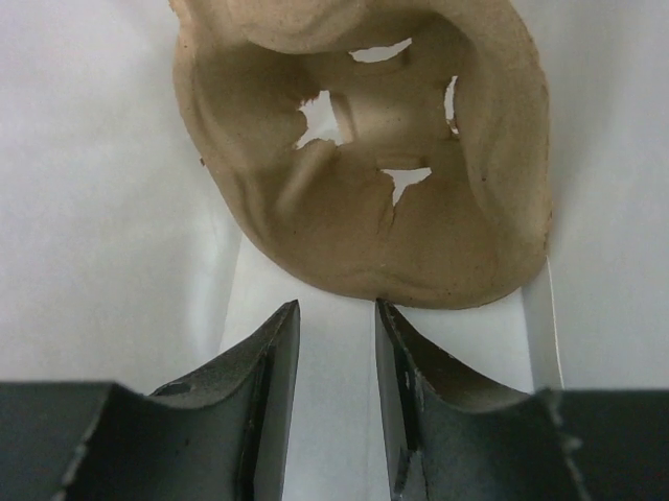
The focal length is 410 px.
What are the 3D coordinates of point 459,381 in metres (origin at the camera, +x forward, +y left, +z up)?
(0.074, -0.022, -0.023)

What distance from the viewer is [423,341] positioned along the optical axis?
9.9cm

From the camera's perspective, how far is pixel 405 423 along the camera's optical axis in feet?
0.261

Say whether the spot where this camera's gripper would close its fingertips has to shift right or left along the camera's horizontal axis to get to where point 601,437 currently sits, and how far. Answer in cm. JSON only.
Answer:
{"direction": "right", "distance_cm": 2.2}

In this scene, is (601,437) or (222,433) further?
(222,433)

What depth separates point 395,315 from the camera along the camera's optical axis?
122 millimetres

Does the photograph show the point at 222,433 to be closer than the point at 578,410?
No

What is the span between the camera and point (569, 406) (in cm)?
3.2

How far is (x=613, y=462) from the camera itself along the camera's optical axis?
30mm

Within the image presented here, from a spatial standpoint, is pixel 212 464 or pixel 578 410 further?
pixel 212 464

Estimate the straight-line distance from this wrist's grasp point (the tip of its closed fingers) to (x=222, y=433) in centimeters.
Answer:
9.7

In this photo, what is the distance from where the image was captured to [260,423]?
0.248 ft

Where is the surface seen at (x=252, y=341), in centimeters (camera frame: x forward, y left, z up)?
(10.0, 2.1, -2.2)

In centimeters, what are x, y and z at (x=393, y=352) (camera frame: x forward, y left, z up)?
(9.5, -1.2, -2.3)

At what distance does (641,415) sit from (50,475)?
1.77 inches

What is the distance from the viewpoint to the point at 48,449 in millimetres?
30

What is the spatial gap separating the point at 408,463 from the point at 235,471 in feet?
0.107

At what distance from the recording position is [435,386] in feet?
0.228

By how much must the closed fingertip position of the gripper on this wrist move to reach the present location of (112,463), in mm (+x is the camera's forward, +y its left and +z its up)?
(-115, 18, 1)

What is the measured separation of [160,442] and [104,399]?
1.2 centimetres

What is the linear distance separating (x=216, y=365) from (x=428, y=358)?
0.045 m

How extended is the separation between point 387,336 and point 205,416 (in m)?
0.067

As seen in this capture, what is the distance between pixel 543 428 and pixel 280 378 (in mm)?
75

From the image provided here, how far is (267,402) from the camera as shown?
0.270 feet
